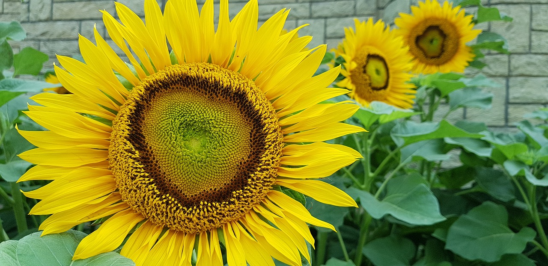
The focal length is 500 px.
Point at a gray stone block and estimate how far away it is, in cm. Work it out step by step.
Location: (52, 30)
Edges: (23, 28), (78, 30)
Size in pixels = √((78 − 23)² + (30 − 28)²) = 55 px
Real size ≈ 35.3 cm
Distance = focal length × real size ÷ size in pixels = 500 × 35.3 ÷ 55 = 320.9 cm
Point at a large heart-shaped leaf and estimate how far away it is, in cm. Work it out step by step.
Location: (404, 202)
Edges: (352, 191), (438, 205)
Size in pixels = √((438 − 352)² + (205 − 191)²) = 87 px
Real size ≈ 14.6 cm
Distance = focal length × real size ÷ size in pixels = 500 × 14.6 ÷ 87 = 83.9 cm
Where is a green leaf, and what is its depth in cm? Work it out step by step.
Location: (426, 132)
Edges: (390, 133), (483, 135)
Size in pixels = √((483 − 390)² + (135 − 133)²) = 93 px
Real size ≈ 17.7 cm
Distance = focal length × real size ÷ size in pixels = 500 × 17.7 ÷ 93 = 95.2 cm
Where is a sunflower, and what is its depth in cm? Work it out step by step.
Location: (375, 66)
Edges: (354, 21), (400, 107)
Size in pixels = √((400 − 354)² + (107 − 21)²) = 98 px
Real size ≈ 22.3 cm
Distance = focal length × real size ÷ size in pixels = 500 × 22.3 ÷ 98 = 113.8 cm
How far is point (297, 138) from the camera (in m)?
0.599
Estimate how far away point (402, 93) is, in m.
1.173
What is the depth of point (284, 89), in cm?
60.1
